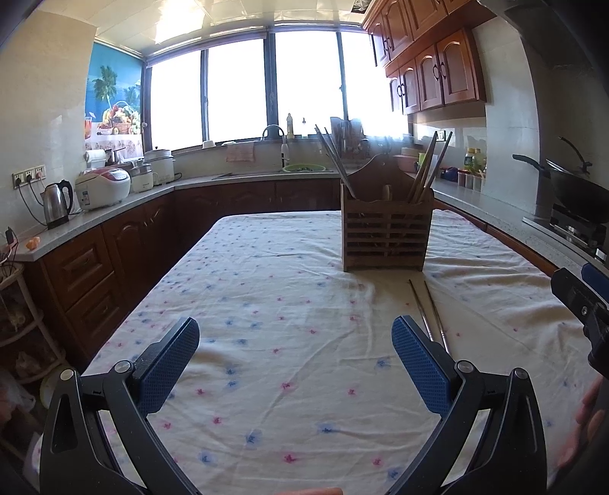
distance from camera to pixel (x=312, y=396)? Answer in a sentence.
By my estimate, pixel (x=312, y=396) is 17.0 cm from the camera.
What's the length of the vector from pixel (x=312, y=396) to pixel (x=321, y=105)? Answer in a sentence.
Pixel (x=321, y=105) lies at a distance from pixel (x=312, y=396) of about 218.8 cm.
Range to pixel (x=419, y=101)? Answer in a sentence.
The camera's distance to pixel (x=419, y=101) comes out to 116.7 cm.
Tell me the distance from the camera to pixel (x=141, y=220). Answer in a sentence.
The distance from the camera to pixel (x=141, y=220) is 108.9 cm.
which one is more distant pixel (x=325, y=414) or pixel (x=120, y=304)
Answer in a sentence.
Of the two, pixel (x=325, y=414) and pixel (x=120, y=304), the farther is pixel (x=120, y=304).
Give the depth of pixel (x=321, y=105) relative to the camera. Answer in a sentence.
Looking through the camera, pixel (x=321, y=105) is about 181.6 cm away.
What's the camera depth reading for pixel (x=334, y=127)? Answer in a sentence.
Pixel (x=334, y=127) is at a depth of 160.9 cm.
